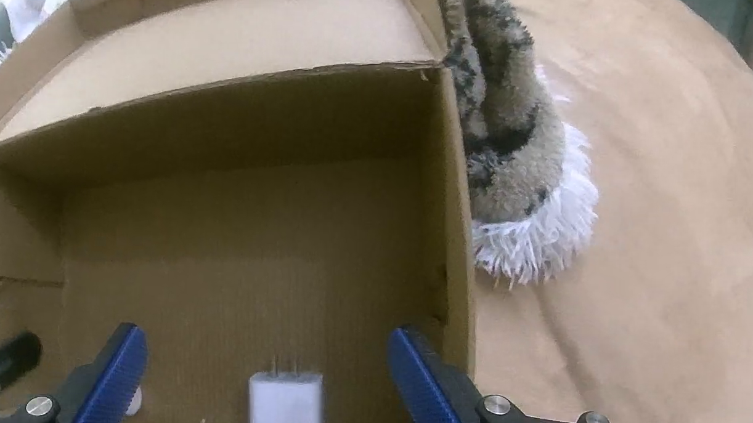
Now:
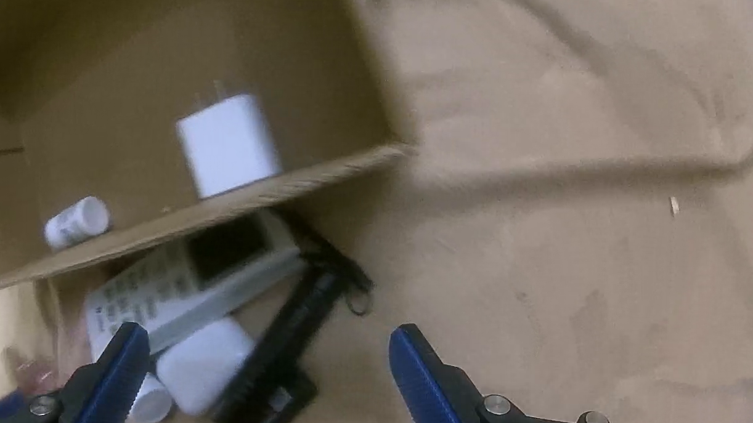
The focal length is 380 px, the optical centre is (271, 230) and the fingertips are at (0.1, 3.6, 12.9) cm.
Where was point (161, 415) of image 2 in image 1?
out of view
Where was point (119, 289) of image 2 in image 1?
out of view
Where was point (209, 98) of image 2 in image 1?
[279, 356]
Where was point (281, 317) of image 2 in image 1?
out of view
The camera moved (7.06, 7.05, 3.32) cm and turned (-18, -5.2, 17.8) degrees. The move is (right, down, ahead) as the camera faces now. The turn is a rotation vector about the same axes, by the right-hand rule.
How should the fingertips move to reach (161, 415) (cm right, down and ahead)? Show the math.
Same point in image 1: out of view, so can't triangulate
Estimated depth ~ 18.5 cm
Right of the camera ~ -6.0 cm
Down from the camera ~ 10.2 cm
Offset = (right, down, depth) - fingertips = (-6.0, 10.2, 18.5) - (0.1, 3.6, 12.9) = (-6.1, 6.6, 5.6) cm
Is that point where the fingertips would close? no
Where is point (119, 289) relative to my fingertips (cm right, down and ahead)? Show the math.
Same point in image 1: out of view, so can't triangulate
Estimated depth ~ 18.9 cm
Right of the camera ~ -8.0 cm
Down from the camera ~ 3.2 cm
Offset = (right, down, depth) - fingertips = (-8.0, 3.2, 18.9) - (0.1, 3.6, 12.9) = (-8.1, -0.4, 6.0) cm
Is that point where the fingertips would close? no
